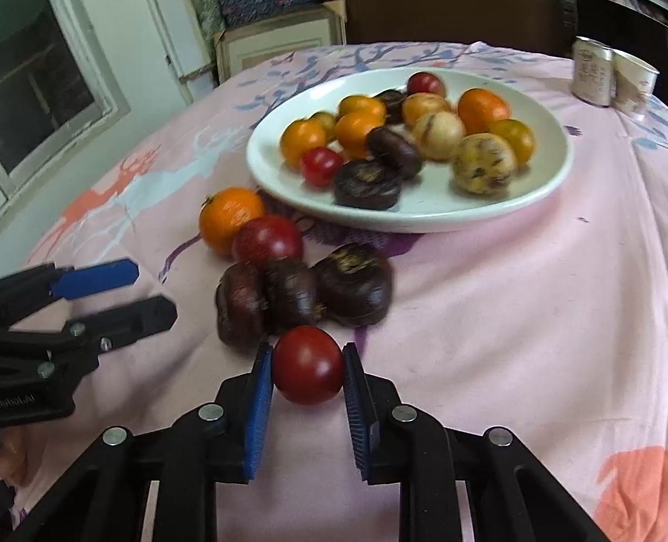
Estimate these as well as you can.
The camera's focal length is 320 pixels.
| the surface at x=185, y=212 depth (from camera) | 25cm |
| the surface at x=496, y=179 → the surface at x=185, y=212 length | 24cm |
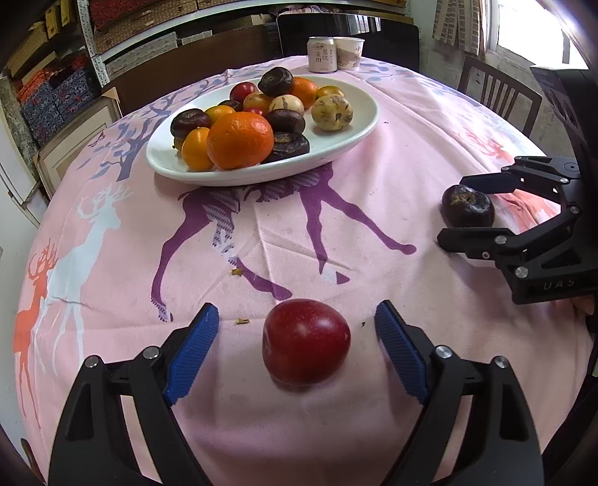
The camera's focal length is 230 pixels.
| the surface at x=397, y=140 depth (from camera) | 21cm |
| the surface at x=383, y=419 → the surface at x=356, y=236 length | 11cm |
